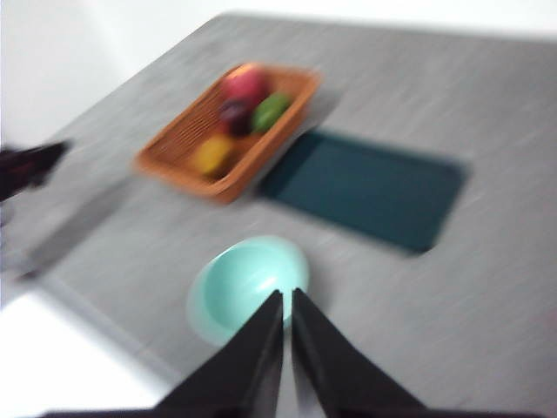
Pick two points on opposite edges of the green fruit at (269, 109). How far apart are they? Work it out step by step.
Physical size ≈ 7.6 cm
Opposite edges: (252, 127), (285, 95)
Size in the image = √((285 - 252)² + (127 - 95)²) = 46 px
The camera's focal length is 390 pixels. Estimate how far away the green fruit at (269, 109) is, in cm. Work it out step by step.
Distance = focal length · physical size / size in the image = 390 · 7.6 / 46 = 64.4 cm
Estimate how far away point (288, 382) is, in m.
0.406
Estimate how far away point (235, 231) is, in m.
0.554
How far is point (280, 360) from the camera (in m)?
0.112
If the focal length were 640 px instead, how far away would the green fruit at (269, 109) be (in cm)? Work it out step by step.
Distance = focal length · physical size / size in the image = 640 · 7.6 / 46 = 105.7 cm
